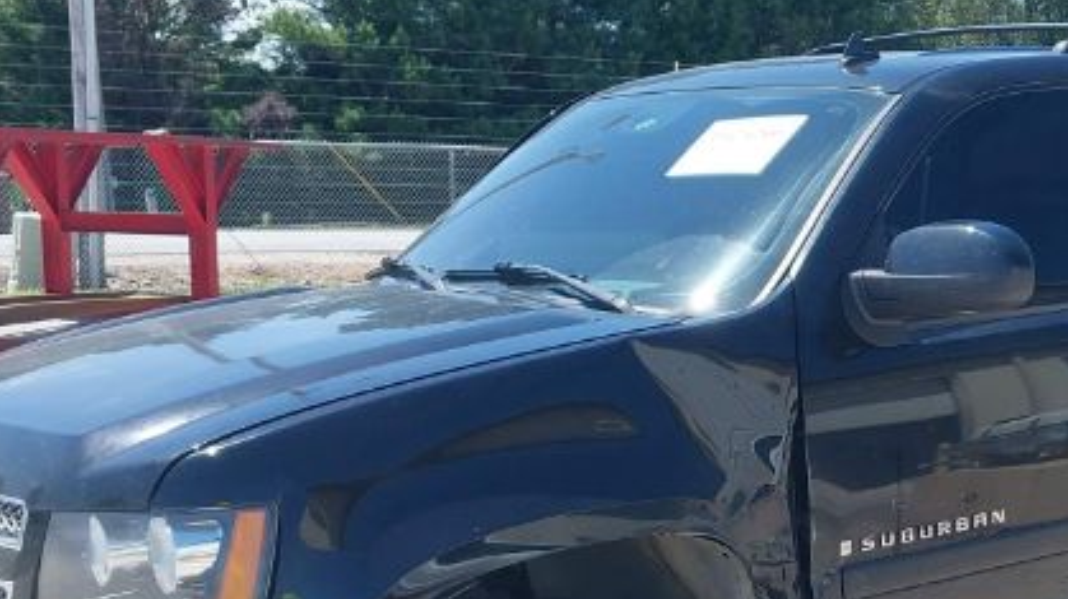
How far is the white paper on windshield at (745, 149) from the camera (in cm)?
432.8
